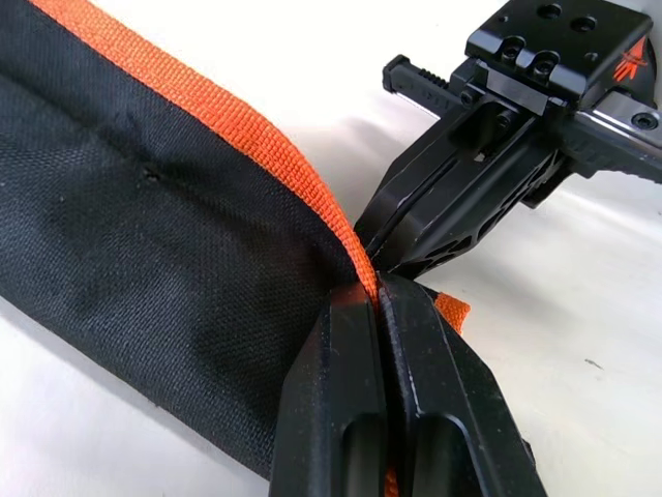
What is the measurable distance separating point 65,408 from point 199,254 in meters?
0.052

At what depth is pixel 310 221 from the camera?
101 mm

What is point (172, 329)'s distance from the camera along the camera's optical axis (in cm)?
8.9

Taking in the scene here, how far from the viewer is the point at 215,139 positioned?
0.101 m

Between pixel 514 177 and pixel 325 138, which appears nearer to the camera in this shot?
pixel 514 177

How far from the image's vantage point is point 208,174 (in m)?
0.107

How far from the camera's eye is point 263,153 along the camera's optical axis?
0.305 feet

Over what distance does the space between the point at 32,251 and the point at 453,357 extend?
0.098 m

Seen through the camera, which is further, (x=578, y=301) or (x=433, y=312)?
(x=578, y=301)

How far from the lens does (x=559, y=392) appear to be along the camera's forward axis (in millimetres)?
120

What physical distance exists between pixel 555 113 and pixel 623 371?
0.282 feet

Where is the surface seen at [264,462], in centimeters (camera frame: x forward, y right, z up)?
(8.0, -1.3, -4.2)

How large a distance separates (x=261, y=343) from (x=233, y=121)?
0.050m

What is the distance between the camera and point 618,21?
10.6 centimetres

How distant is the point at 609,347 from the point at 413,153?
95 millimetres

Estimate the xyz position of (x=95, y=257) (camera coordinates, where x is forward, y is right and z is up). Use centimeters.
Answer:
(9.7, -5.6, -0.2)

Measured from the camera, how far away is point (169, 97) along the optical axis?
3.72 inches

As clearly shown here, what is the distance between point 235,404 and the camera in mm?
83

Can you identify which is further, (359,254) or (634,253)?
(634,253)

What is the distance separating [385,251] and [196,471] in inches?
2.78

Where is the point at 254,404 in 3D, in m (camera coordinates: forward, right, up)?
(0.083, -0.016, -0.032)

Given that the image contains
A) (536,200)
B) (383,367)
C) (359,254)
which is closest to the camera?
(383,367)

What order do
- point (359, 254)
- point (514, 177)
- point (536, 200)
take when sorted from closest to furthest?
point (359, 254) → point (514, 177) → point (536, 200)
